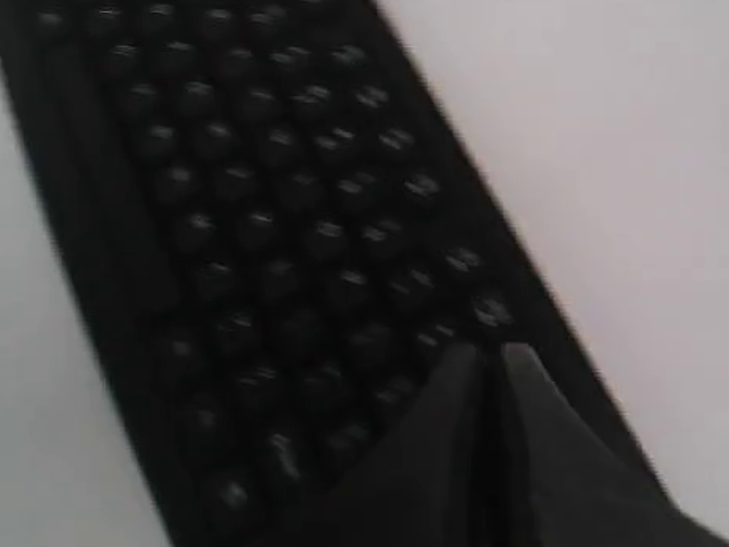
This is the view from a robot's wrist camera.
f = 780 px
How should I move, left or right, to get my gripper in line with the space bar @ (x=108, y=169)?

left

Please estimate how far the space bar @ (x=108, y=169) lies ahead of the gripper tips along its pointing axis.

roughly 16.4 centimeters

